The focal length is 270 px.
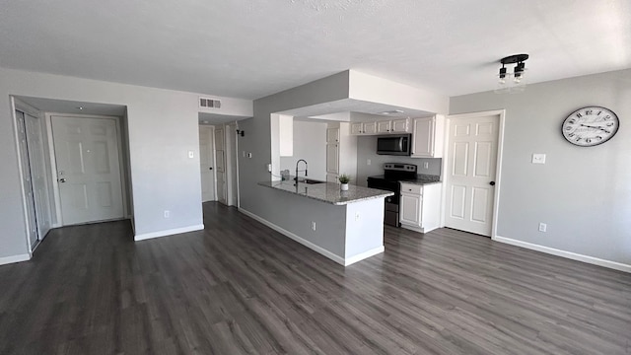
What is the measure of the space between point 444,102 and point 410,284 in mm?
3344

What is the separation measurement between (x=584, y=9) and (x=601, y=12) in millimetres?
170

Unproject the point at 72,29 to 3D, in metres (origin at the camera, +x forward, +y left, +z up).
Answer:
(2.12, 1.93, 1.18)

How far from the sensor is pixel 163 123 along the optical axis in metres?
4.37

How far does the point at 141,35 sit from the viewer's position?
223 centimetres

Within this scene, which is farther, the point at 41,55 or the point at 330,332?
the point at 41,55

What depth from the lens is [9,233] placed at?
11.3ft

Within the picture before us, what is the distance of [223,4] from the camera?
176 centimetres

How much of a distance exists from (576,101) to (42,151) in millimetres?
8320

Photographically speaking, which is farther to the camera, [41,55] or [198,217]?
[198,217]

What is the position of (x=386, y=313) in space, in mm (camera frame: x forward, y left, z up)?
(2479, -662, -1255)

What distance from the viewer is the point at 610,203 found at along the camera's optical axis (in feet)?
11.1

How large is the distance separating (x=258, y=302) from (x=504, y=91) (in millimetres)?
3441

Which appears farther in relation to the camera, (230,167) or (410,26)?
(230,167)

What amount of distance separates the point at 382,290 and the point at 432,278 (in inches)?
27.9

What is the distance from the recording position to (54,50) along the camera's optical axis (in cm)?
262

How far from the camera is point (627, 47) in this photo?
2514mm

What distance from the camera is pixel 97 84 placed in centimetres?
381

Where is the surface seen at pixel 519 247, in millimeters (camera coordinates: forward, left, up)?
(4145, -3153, -1076)

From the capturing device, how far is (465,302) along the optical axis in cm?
266

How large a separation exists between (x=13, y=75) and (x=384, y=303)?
201 inches

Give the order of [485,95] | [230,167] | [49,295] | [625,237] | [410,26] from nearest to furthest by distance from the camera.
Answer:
1. [410,26]
2. [49,295]
3. [625,237]
4. [485,95]
5. [230,167]

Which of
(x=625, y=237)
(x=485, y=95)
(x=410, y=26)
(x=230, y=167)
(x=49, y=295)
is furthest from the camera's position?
(x=230, y=167)
